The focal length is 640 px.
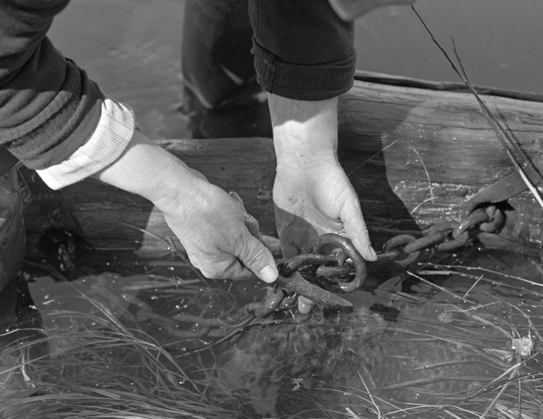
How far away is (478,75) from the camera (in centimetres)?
414

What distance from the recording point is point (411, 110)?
2.75m

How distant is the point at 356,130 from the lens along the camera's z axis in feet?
9.00

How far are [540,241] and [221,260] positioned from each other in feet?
5.03

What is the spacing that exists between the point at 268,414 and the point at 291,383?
6.5 inches

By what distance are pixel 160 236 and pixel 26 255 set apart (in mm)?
614

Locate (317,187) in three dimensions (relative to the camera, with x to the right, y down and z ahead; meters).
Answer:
(0.18, -0.09, 2.51)

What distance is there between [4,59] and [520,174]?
2045mm

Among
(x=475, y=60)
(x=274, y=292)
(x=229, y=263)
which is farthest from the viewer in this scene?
(x=475, y=60)

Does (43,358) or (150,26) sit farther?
(150,26)

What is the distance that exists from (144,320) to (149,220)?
441 mm

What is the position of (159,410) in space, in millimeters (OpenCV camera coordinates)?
(-418, 754, 2431)

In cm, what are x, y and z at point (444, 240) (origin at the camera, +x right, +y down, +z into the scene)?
(77, 14, 281)

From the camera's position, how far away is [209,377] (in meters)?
2.61

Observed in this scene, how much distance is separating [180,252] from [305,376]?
2.69 ft

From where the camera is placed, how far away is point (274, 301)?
255cm

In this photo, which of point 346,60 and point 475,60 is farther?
point 475,60

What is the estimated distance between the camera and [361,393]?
250 cm

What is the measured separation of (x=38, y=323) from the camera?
2802mm

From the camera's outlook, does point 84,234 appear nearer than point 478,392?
No

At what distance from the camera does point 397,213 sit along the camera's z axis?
2.93 meters

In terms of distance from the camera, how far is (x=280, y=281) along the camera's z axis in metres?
2.40

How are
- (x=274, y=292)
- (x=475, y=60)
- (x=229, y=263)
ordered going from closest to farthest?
(x=229, y=263)
(x=274, y=292)
(x=475, y=60)
